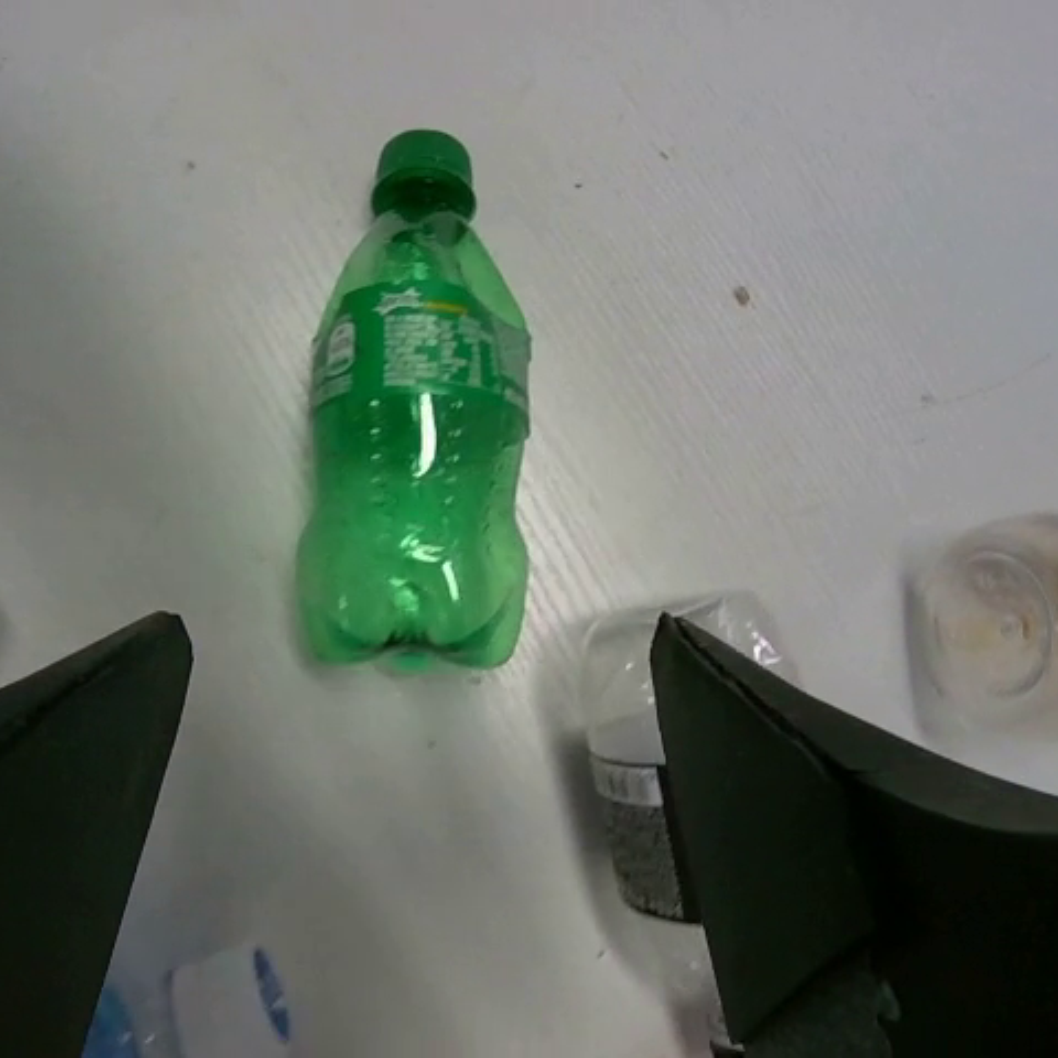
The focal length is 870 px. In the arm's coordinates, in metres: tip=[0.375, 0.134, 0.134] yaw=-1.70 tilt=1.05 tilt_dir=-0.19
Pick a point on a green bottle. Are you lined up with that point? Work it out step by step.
Green bottle: pixel (413, 556)
Going straight down, the gripper lands at: (396, 650)
Error right in the image ~ 0.003 m
Error up in the image ~ 0.024 m
Image right, in the arm's axes = (cos(yaw), sin(yaw)) = (cos(-1.70), sin(-1.70)) = (-0.129, -0.992)
Image up, in the arm's axes = (-sin(yaw), cos(yaw)) = (0.992, -0.129)
Move = error right * image right + error up * image up = 0.003 * (-0.129, -0.992) + 0.024 * (0.992, -0.129) = (0.023, -0.006) m
Target = tip + move = (0.375, 0.134) + (0.023, -0.006) = (0.398, 0.128) m
Distance to move = sqrt(0.023**2 + (-0.006)**2) = 0.024 m
Lined up (within 0.02 m)? 0.024 >= 0.02, so no
